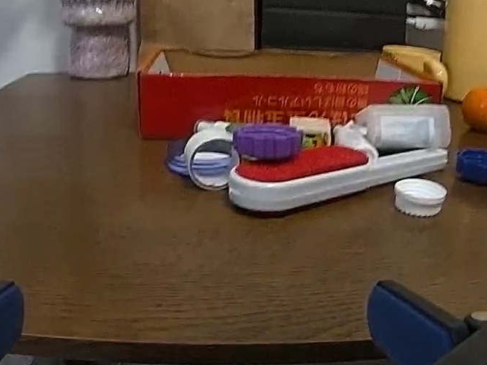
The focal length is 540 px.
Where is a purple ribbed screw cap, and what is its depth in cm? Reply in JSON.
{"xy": [268, 143], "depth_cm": 40.1}
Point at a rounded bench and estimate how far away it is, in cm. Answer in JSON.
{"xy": [70, 235], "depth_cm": 36.1}
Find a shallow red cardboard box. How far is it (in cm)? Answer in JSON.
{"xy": [272, 96], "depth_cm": 55.3}
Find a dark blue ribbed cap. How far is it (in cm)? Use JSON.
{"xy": [483, 166], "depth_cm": 44.1}
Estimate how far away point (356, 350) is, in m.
0.250
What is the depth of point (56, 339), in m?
0.253
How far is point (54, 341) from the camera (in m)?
0.253
